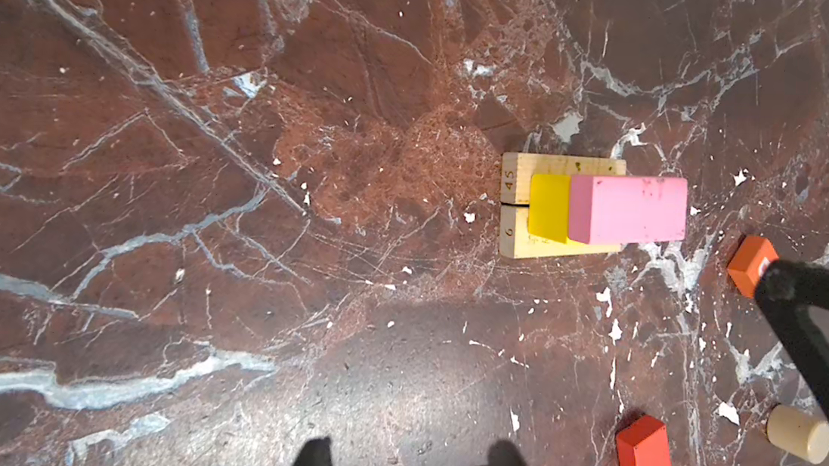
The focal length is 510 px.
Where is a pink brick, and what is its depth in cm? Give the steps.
Position in the image: (620, 211)
Edges: (627, 242), (629, 177)
Size in the image = √((629 - 627)² + (242 - 177)²) = 65 px
True size ≈ 2.8 cm
Distance from the camera = focal length × true size / size in the image = 510 × 2.8 / 65 = 22.0 cm
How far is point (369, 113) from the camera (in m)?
0.240
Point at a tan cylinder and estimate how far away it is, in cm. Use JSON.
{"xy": [801, 434], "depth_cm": 36.8}
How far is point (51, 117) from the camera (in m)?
0.189
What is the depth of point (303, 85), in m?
0.227
